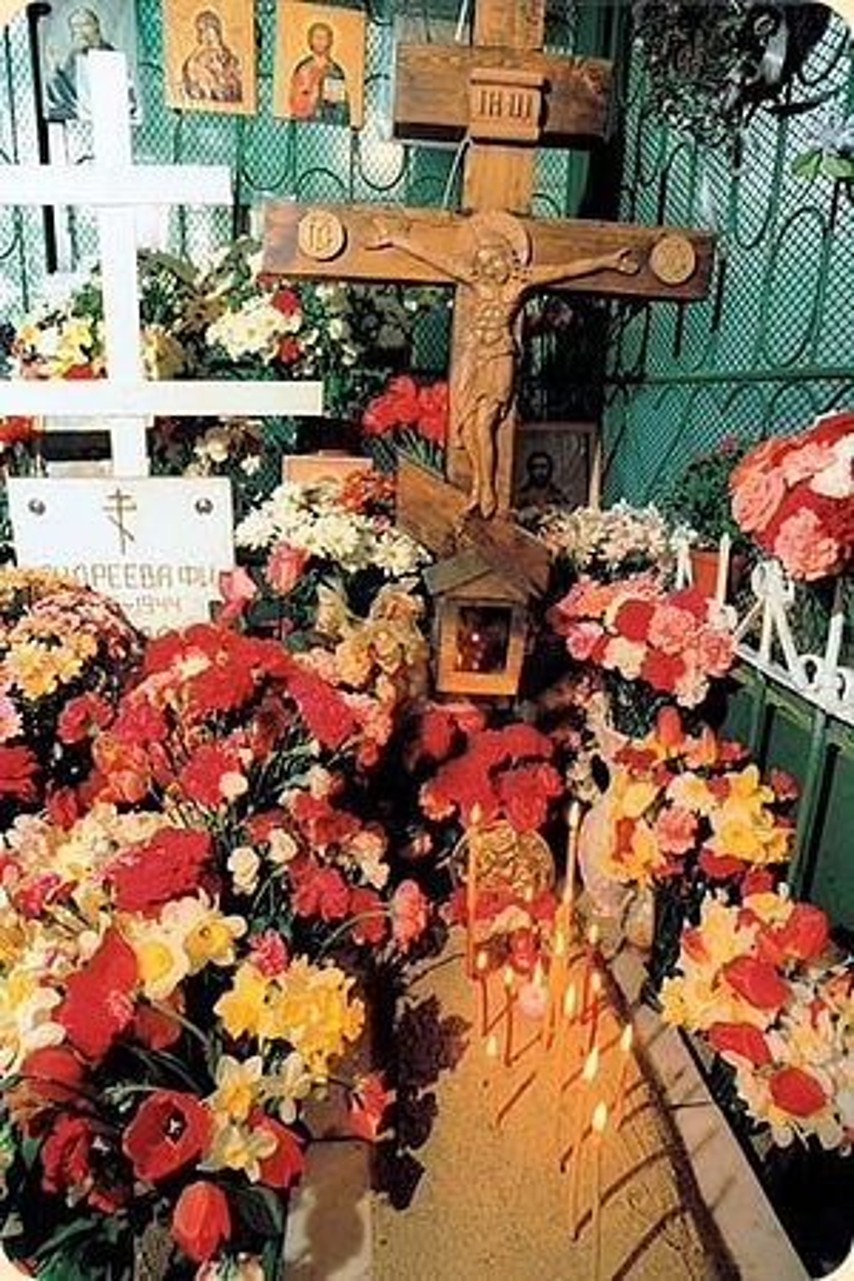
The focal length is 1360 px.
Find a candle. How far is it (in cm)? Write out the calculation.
Position in the image: (579, 1134)
Opposite edges: (573, 1239), (596, 1046)
Size in pixels = sqrt((596 - 573)^2 + (1239 - 1046)^2) = 194 px
True size ≈ 22.8 cm
Distance from the camera = focal length * true size / size in pixels = 1360 * 22.8 / 194 = 159.8 cm
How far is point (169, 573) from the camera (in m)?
2.094
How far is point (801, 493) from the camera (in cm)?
144.5
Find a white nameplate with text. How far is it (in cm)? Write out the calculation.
Position in the image: (132, 539)
Opposite edges: (9, 510), (232, 565)
Size in pixels = sqrt((232 - 9)^2 + (565 - 510)^2) = 230 px
True size ≈ 34.7 cm
Distance from the camera = focal length * true size / size in pixels = 1360 * 34.7 / 230 = 205.2 cm
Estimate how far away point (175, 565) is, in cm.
208.8
